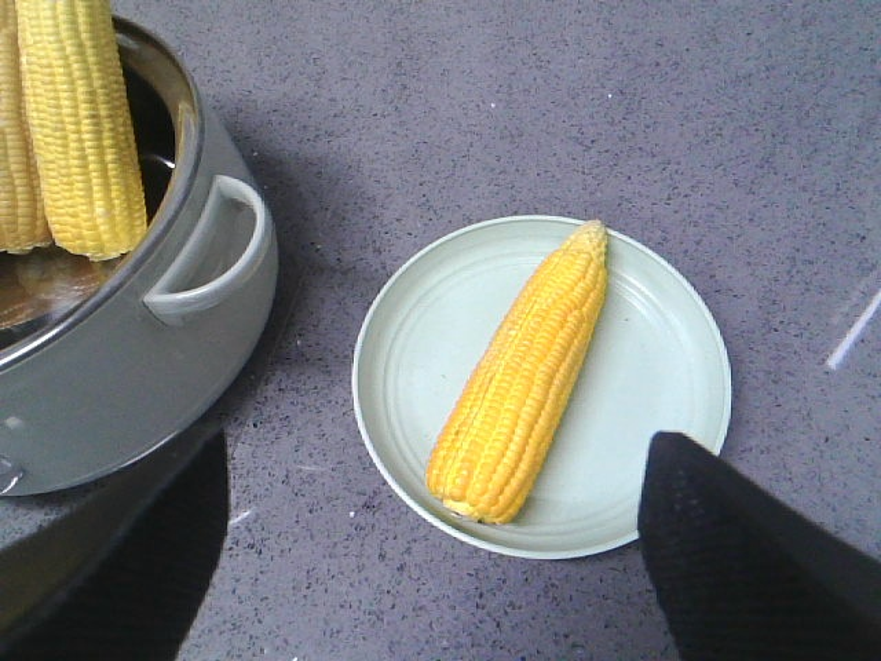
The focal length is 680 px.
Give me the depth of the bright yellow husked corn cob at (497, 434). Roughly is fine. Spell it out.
thirty-three centimetres
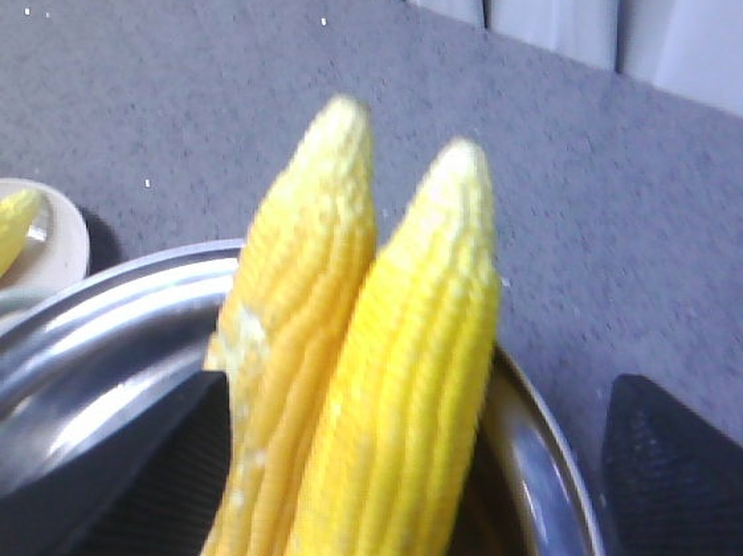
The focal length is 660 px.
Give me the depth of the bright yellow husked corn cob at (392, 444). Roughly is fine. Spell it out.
eighteen centimetres
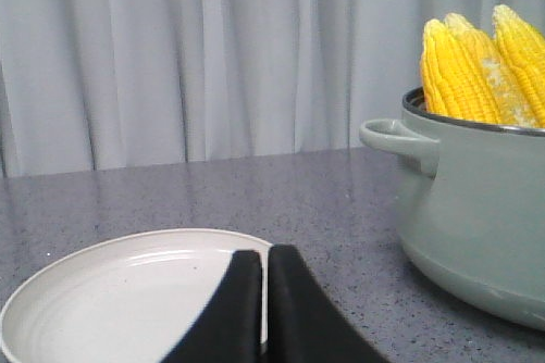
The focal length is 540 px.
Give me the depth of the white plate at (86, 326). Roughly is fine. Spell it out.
thirty-seven centimetres
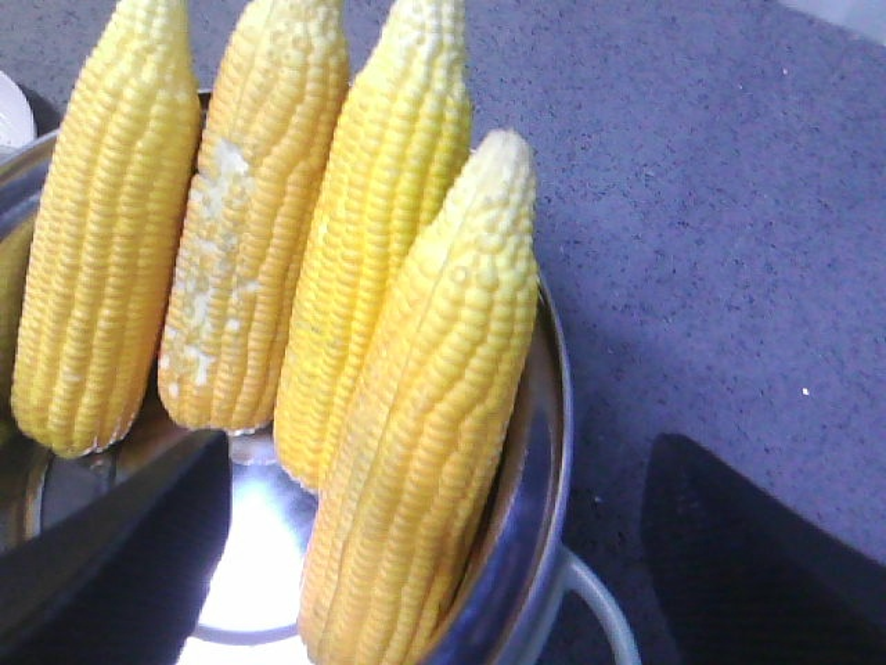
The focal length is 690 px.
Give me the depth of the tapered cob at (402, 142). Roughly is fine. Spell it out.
twenty centimetres
